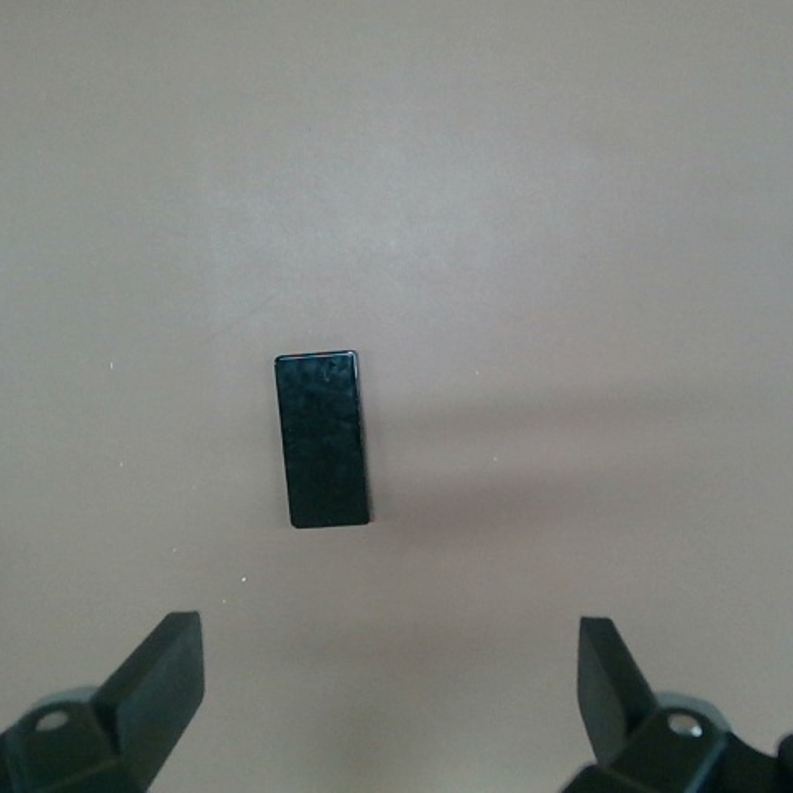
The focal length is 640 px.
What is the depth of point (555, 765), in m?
0.62
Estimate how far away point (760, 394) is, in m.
0.57
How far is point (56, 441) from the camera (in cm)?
57.4
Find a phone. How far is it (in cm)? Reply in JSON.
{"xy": [319, 397], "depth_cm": 56.6}
